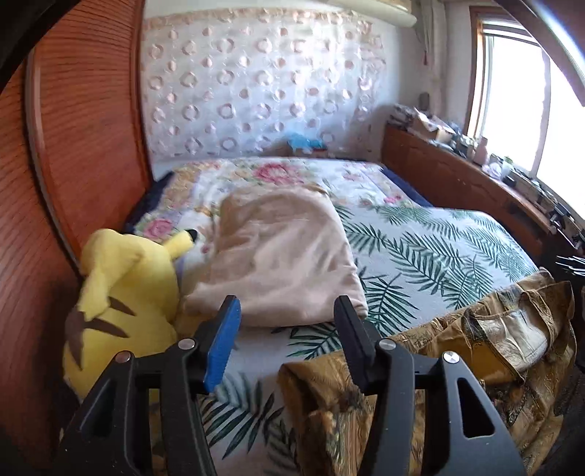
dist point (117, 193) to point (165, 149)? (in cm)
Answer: The estimated distance from point (165, 149) to point (117, 193) is 122.9 centimetres.
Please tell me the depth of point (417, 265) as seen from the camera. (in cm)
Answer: Point (417, 265) is at a depth of 27.2 centimetres.
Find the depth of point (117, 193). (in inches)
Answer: From the viewpoint of this photo, point (117, 193) is 27.7 inches away.
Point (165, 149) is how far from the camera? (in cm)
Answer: Point (165, 149) has a depth from the camera of 166.7 centimetres.
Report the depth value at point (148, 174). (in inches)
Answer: The camera sees point (148, 174) at a depth of 38.9 inches.
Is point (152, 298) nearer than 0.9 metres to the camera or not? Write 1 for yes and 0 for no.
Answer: 1
